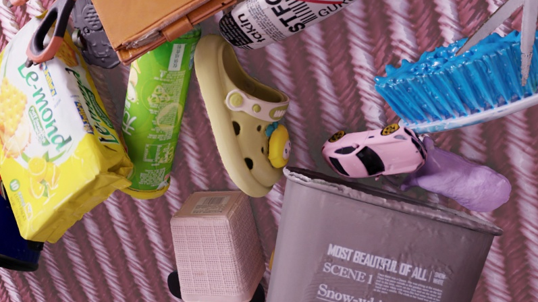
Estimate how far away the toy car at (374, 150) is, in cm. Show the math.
Opposite edges: (323, 155), (423, 145)
Physical span across the view: about 10.7 cm
Span in pixels = sqrt((423 - 323)^2 + (155 - 145)^2) = 100 px
Focal length: about 620 px
Distance = focal length * physical span / span in pixels = 620 * 10.7 / 100 = 66.3 cm
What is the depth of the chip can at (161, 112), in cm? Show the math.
Opposite edges: (168, 41), (135, 198)
Physical span across the view: about 18.4 cm
Span in pixels = sqrt((168 - 135)^2 + (198 - 41)^2) = 160 px
Distance = focal length * physical span / span in pixels = 620 * 18.4 / 160 = 71.3 cm
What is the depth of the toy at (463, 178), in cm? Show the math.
Opposite edges: (422, 165), (506, 201)
Physical span across the view: about 9.8 cm
Span in pixels = sqrt((506 - 422)^2 + (201 - 165)^2) = 91 px
Distance = focal length * physical span / span in pixels = 620 * 9.8 / 91 = 66.8 cm
